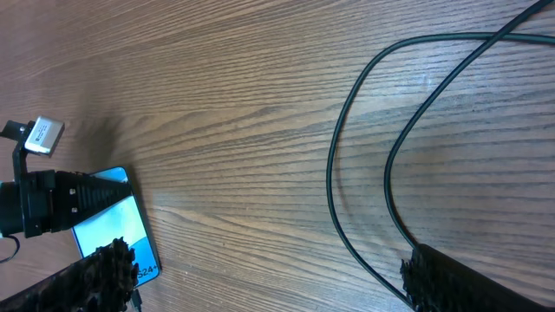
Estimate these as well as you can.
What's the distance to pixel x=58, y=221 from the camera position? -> 30.4cm
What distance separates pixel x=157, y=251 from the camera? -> 38.2cm
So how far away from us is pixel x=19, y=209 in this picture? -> 28.4cm
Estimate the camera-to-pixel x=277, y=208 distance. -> 28.7cm
